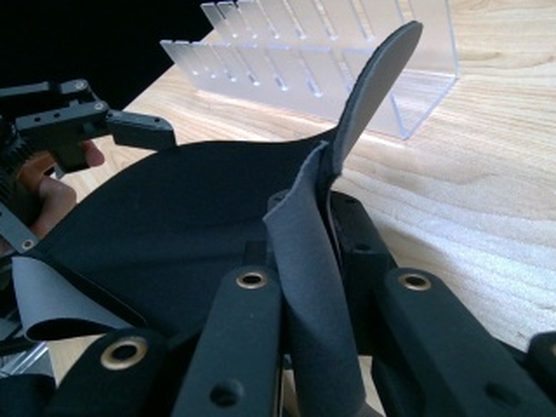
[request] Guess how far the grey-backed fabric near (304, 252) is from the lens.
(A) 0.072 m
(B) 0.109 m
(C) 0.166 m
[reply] A
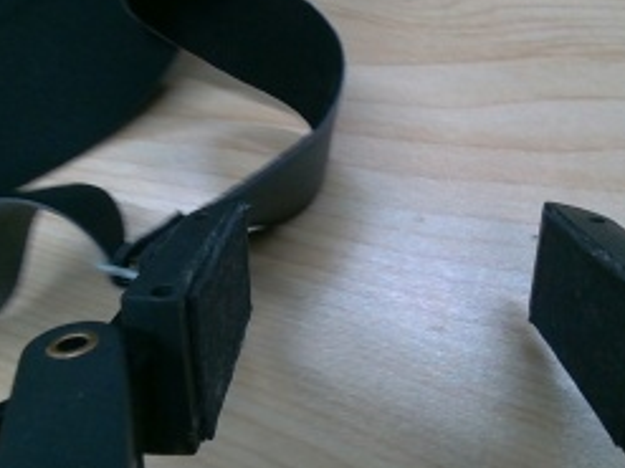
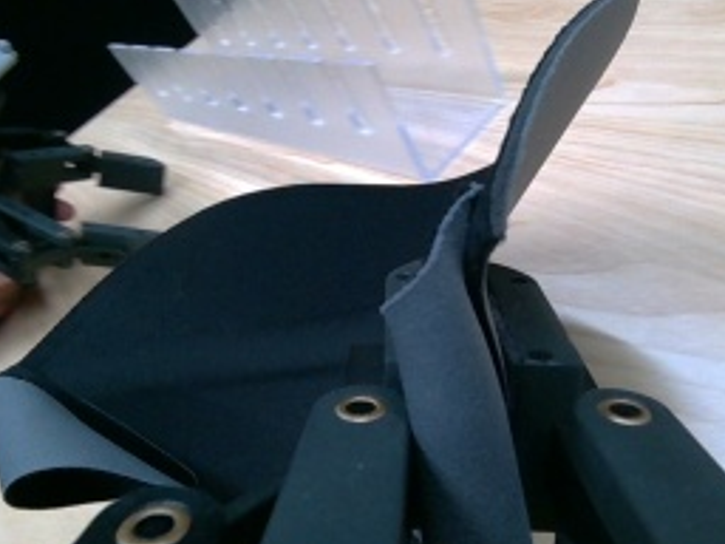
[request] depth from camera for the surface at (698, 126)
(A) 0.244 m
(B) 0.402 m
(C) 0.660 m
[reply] A
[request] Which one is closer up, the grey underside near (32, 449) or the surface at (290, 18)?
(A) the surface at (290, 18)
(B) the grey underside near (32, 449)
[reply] B
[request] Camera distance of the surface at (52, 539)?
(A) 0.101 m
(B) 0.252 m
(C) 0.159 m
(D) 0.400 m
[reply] B
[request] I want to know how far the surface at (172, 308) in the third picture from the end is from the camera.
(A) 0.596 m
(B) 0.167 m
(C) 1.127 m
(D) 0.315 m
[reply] B
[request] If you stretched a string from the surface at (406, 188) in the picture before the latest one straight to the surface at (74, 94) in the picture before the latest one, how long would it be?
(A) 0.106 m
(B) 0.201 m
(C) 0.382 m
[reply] A
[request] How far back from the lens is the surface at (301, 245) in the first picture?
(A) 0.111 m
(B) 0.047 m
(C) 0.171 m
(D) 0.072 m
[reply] D
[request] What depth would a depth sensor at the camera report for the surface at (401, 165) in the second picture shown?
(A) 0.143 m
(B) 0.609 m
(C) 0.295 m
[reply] A
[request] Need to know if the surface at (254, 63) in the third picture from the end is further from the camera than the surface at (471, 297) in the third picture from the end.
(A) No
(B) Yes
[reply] B
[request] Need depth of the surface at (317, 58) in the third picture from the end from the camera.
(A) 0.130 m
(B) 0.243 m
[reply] B
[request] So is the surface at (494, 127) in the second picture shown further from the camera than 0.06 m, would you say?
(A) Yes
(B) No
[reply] A
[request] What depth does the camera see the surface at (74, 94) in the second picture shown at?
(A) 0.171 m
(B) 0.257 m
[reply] A
